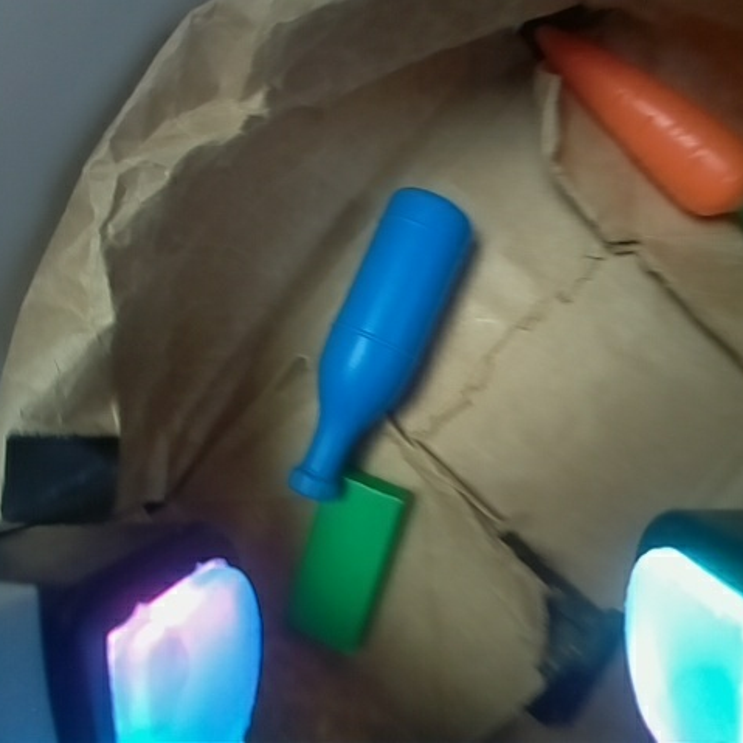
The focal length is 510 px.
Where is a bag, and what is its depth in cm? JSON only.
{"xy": [636, 387], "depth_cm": 18.9}
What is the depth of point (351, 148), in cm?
19.3
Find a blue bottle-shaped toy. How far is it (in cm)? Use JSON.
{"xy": [385, 323], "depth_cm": 17.3}
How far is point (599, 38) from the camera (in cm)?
18.1
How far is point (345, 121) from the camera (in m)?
0.19
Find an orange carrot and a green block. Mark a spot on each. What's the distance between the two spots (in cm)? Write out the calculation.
Orange carrot: at (652, 123), depth ≈ 17.5 cm
Green block: at (348, 559), depth ≈ 18.5 cm
Gap across the image ≈ 18.9 cm
Depth gap = 18.5 − 17.5 = 1.0 cm
Distance = √(gap across the image² + depth gap²) = √(18.9² + 1.0²) = 18.9 cm
